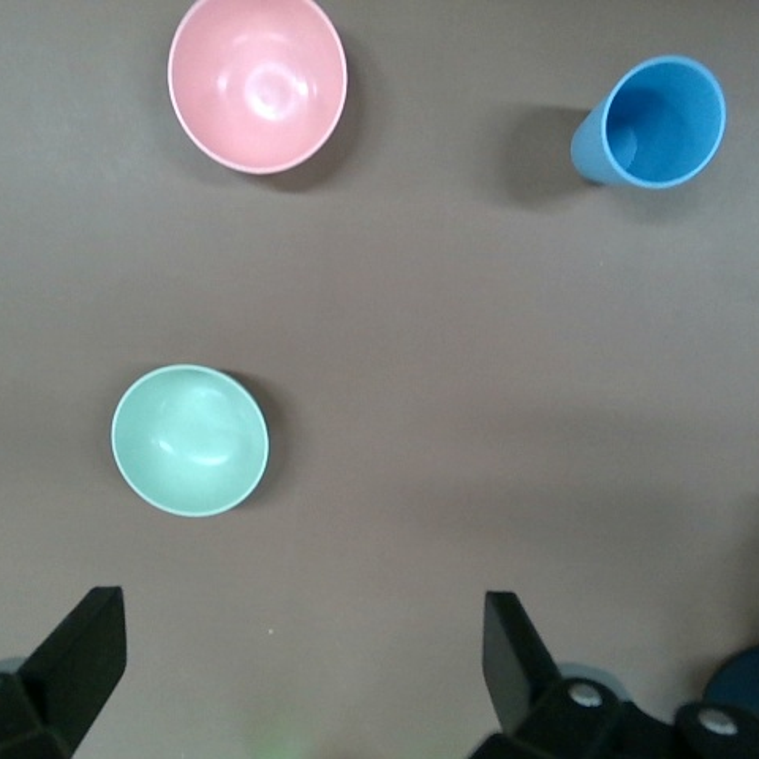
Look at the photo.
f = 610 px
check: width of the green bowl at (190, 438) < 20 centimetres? Yes.
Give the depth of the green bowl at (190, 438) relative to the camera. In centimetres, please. 57 centimetres.
